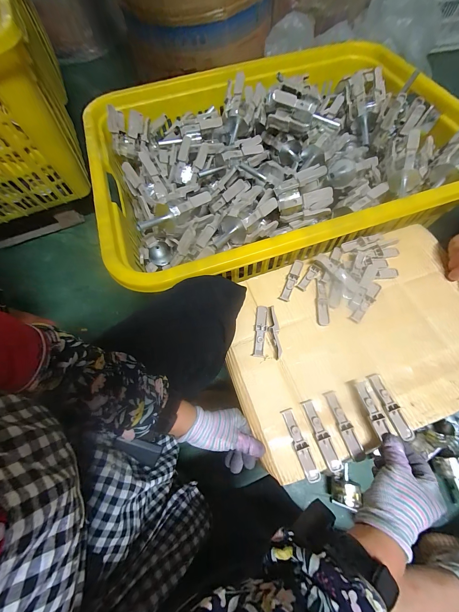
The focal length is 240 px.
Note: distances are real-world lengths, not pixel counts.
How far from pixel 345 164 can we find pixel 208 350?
0.561 m

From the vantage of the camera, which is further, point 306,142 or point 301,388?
point 306,142

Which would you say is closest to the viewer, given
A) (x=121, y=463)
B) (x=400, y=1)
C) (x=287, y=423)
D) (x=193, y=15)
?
(x=121, y=463)

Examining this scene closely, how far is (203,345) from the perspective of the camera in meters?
0.686

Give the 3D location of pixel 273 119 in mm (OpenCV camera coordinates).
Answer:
(105, -445, 576)

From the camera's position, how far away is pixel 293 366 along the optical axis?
423mm

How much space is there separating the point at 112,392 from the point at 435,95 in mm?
857

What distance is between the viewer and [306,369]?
420 millimetres

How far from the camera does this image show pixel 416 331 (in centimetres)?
44.0

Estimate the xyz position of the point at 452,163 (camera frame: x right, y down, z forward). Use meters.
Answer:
(0.430, -0.274, 0.466)

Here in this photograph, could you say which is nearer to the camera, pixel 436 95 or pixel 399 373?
pixel 399 373

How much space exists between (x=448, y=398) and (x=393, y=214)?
0.317 meters

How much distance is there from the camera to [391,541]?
0.252 m

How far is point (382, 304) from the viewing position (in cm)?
45.8

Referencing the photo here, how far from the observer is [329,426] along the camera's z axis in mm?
383

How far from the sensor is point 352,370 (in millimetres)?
419

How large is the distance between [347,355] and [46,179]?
0.914 meters

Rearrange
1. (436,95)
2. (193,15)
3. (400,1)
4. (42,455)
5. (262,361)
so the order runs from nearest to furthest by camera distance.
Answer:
(42,455)
(262,361)
(436,95)
(193,15)
(400,1)

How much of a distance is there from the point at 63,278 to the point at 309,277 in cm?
78.0

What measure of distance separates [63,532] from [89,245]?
0.911 m

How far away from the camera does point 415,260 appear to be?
1.636 feet

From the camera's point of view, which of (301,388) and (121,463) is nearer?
(121,463)

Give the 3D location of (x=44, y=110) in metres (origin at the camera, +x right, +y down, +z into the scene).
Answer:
(-0.461, -0.486, 0.601)
